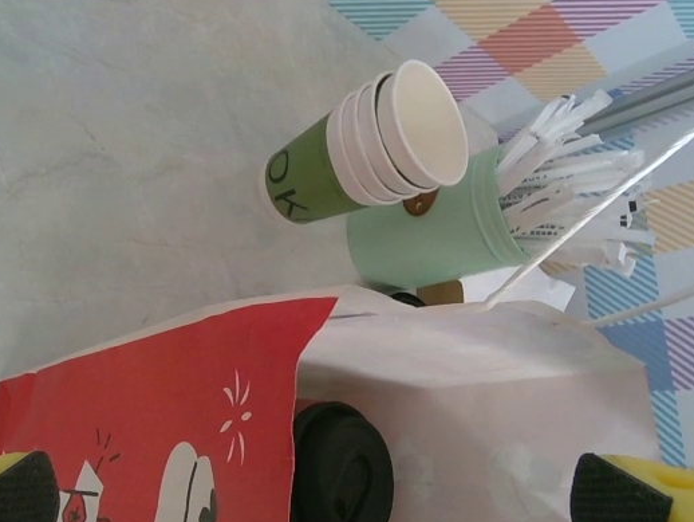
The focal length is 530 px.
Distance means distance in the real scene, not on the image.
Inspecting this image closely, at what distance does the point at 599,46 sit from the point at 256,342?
0.691m

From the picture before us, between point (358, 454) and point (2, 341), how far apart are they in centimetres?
21.0

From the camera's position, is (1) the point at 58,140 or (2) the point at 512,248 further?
(2) the point at 512,248

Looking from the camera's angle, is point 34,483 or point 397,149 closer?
point 34,483

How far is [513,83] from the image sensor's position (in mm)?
726

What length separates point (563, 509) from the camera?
10.22 inches

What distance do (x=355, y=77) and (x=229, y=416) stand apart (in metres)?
0.522

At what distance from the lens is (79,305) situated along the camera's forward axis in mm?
316

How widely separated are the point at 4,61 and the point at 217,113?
0.518ft

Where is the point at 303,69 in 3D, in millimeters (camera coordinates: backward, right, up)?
(-523, -43, 188)

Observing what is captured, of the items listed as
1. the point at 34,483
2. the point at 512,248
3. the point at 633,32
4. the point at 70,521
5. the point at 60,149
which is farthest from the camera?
the point at 633,32

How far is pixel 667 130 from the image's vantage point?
743 mm

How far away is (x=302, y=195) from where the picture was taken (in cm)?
41.1

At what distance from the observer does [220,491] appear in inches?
4.90

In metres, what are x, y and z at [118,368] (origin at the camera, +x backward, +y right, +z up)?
(-0.175, -0.079, -0.037)

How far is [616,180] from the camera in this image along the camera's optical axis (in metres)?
0.448

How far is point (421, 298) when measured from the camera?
1.875 ft

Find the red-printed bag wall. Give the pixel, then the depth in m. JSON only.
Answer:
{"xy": [144, 456], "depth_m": 0.158}
